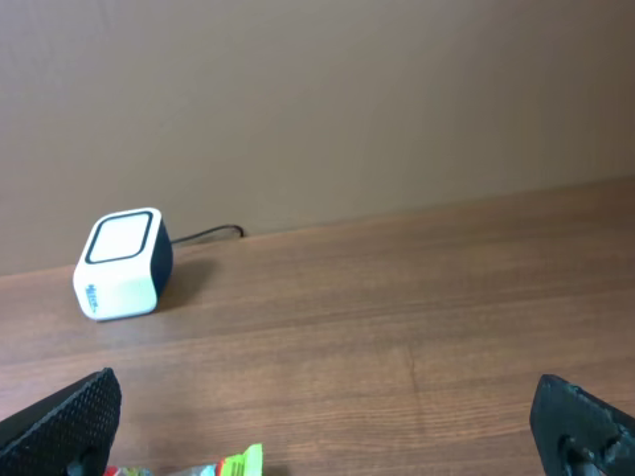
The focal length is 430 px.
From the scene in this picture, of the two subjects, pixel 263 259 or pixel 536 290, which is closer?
pixel 536 290

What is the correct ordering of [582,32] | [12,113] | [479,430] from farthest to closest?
[12,113] > [582,32] > [479,430]

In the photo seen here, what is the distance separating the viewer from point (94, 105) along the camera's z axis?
55.2 cm

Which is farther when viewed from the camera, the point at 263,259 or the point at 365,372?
the point at 263,259

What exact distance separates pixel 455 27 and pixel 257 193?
0.329 metres

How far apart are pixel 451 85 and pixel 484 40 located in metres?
0.062

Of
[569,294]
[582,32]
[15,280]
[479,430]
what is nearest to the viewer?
[479,430]

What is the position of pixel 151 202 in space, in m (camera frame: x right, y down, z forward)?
(-0.236, -0.050, 0.614)

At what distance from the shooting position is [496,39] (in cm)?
51.3

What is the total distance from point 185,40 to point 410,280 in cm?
38.9

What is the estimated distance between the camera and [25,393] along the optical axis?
0.401 metres

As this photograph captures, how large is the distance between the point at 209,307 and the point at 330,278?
13.7cm

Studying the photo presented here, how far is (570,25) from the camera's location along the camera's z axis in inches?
19.89

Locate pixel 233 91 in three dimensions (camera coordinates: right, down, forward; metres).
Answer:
(-0.106, -0.185, 0.544)

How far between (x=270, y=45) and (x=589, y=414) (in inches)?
20.80

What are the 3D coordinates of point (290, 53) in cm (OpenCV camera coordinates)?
(-3.3, -22.5, 52.3)

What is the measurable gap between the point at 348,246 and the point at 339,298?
0.115 meters

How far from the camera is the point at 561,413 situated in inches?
3.25

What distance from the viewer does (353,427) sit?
302 mm

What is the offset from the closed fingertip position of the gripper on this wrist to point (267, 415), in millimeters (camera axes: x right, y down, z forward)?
(-39, 100, 231)

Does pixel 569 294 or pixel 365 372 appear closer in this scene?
pixel 365 372

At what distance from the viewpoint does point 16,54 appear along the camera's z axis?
1.727 ft

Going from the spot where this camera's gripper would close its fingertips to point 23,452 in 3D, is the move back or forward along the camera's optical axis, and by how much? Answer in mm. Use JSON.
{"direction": "back", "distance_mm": 29}

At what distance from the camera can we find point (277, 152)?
0.579 meters

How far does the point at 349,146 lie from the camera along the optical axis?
57.4 centimetres

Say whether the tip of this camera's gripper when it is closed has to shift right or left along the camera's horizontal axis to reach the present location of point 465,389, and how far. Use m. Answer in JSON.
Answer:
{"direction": "right", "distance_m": 0.107}

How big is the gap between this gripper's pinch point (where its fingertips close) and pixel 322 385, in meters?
0.262
